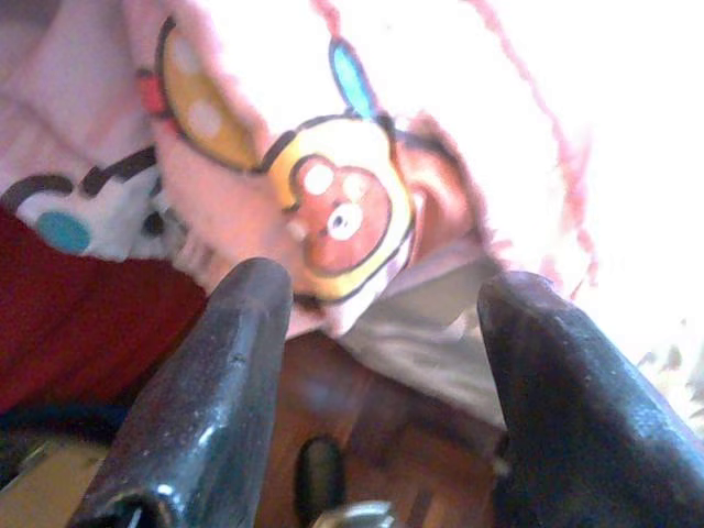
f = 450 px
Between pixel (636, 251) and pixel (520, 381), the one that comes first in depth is pixel (520, 381).
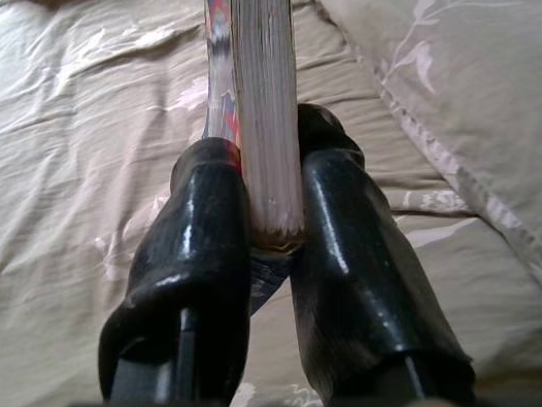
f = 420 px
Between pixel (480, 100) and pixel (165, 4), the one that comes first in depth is pixel (480, 100).
